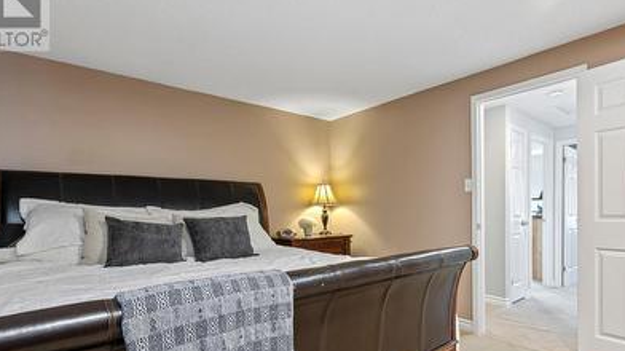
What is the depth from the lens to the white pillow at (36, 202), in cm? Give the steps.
Edges: (21, 218), (63, 202)
Actual span across the view ≈ 31.2 cm
Span in the image = sqrt((63 - 21)^2 + (218 - 202)^2) = 45 px
Focal length ≈ 360 px
Depth = focal length * actual span / span in the image = 360 * 31.2 / 45 = 249.6 cm
